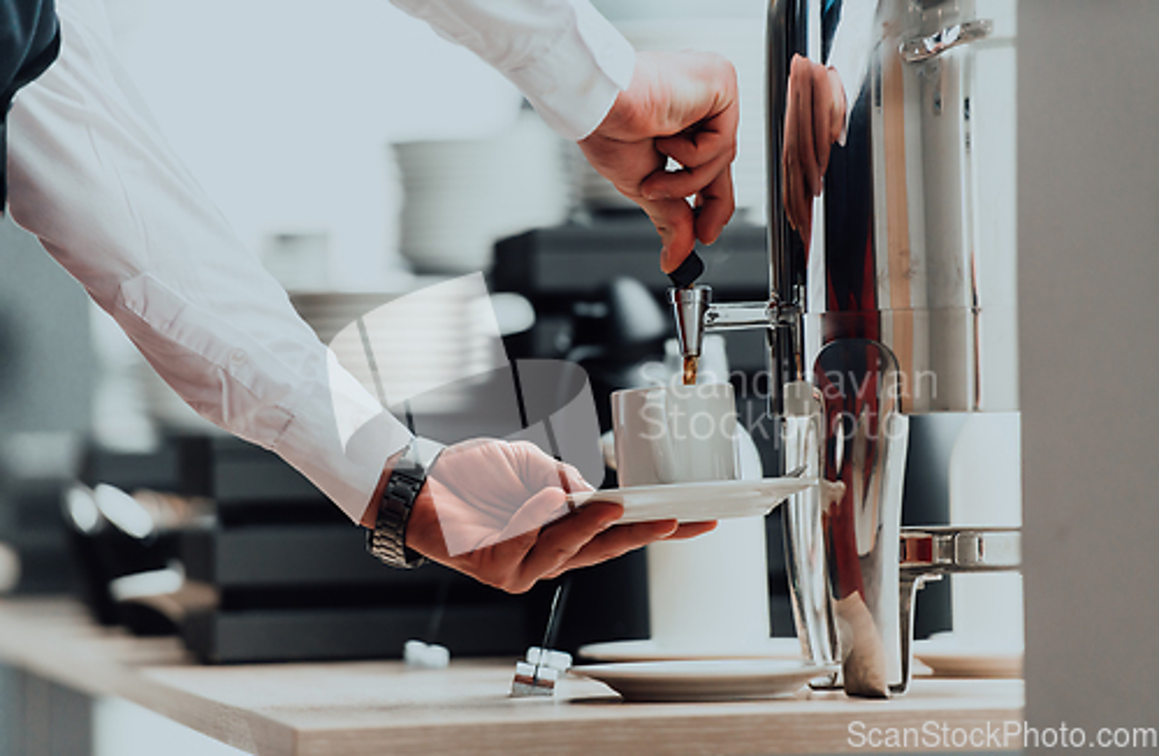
[INFO] the white saucer at (705, 678) longest dimension: 14.1 centimetres
[INFO] the wristwatch longest dimension: 8.3 centimetres
[INFO] the wristwatch observed depth: 115.0 centimetres
[INFO] width (the white ceramic cup at (675, 434)): 6.8 centimetres
[INFO] the wristwatch at (402, 506) distance from the white ceramic cup at (675, 434): 23.2 centimetres
